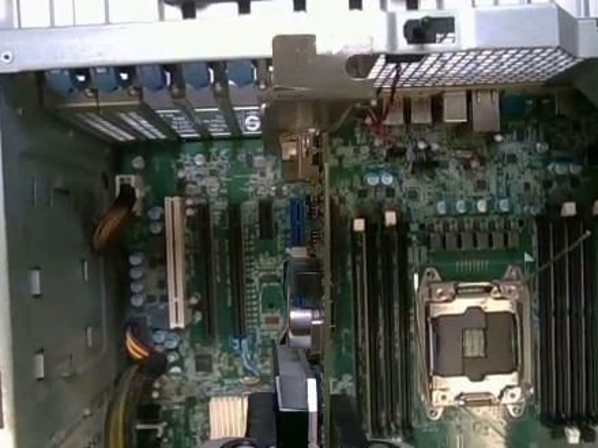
> pixel (271, 25) or pixel (353, 143) nearer to camera
Pixel (271, 25) is the nearer one.
> Tell me the distance from the viewpoint to pixel (371, 395). (Unit: inches)
That's 14.2 inches.
> I'd like the distance from the camera to pixel (218, 128). (Unit: inches)
Approximately 12.9 inches.
